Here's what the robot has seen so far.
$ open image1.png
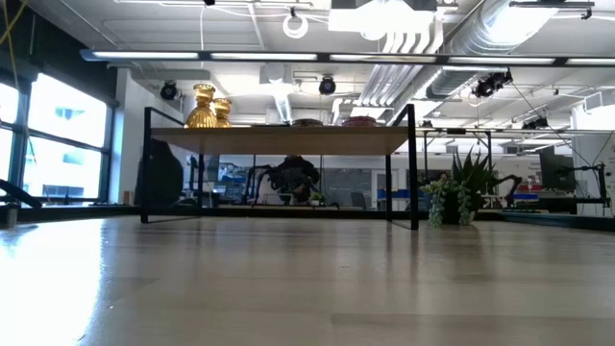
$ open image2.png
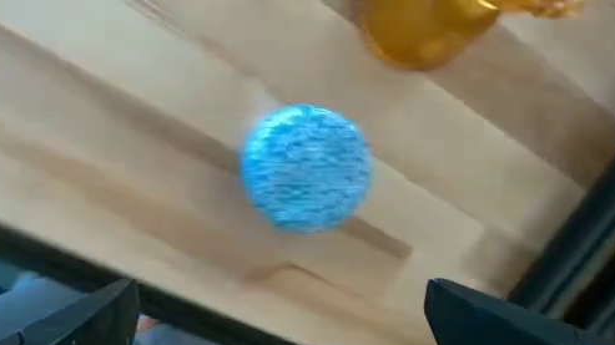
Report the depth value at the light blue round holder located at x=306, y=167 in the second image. Roughly 18.9 cm
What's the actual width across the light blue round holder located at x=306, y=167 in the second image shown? Roughly 6.3 cm
